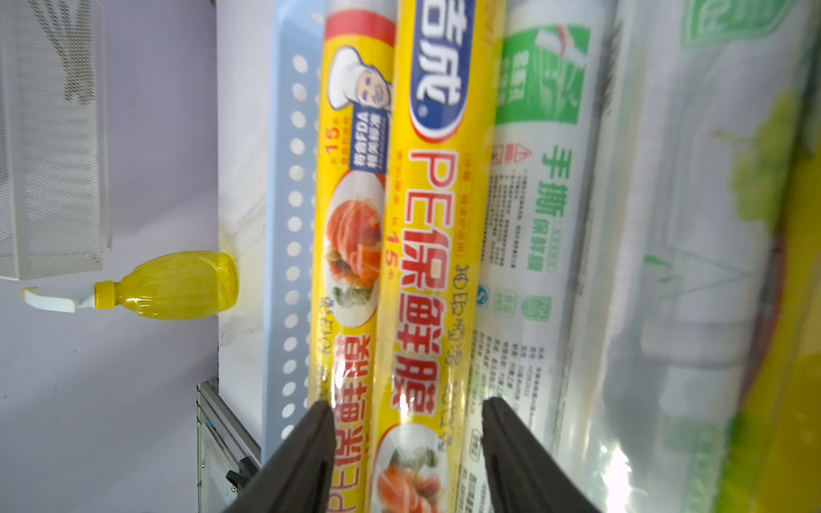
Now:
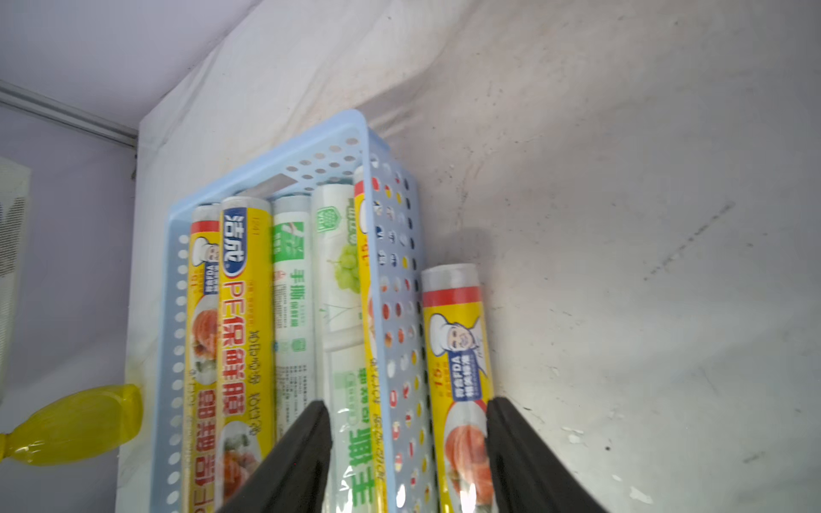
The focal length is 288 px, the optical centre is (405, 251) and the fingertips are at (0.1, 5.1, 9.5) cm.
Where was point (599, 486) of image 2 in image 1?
out of view
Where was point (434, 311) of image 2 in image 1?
out of view
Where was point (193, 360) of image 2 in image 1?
[329, 283]
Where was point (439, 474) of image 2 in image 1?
out of view
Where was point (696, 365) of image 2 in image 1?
out of view
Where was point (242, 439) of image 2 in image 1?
[427, 456]
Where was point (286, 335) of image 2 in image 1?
[512, 283]
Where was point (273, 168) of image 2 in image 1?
out of view
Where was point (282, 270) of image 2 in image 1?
[523, 145]
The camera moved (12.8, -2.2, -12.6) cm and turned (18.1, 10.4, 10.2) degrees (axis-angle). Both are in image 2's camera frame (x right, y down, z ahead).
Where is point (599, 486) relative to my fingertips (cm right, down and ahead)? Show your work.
In image 1: out of view, so can't triangulate
Depth by eye ≈ 16.4 cm
Right of the camera ≈ 11.1 cm
Down from the camera ≈ 12.5 cm
Offset = (right, down, depth) - fingertips = (11.1, 12.5, 16.4) - (0.1, 5.1, 9.5) = (11.0, 7.4, 6.9) cm
Would the fingertips close on that exact spot? no
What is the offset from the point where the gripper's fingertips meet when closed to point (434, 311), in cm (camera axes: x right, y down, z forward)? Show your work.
In image 1: out of view, so can't triangulate
Depth by eye ≈ 18.5 cm
Right of the camera ≈ 1.8 cm
Down from the camera ≈ 3.6 cm
Offset = (right, down, depth) - fingertips = (1.8, 3.6, 18.5) - (0.1, 5.1, 9.5) = (1.7, -1.5, 9.0) cm
Would the fingertips close on that exact spot? no
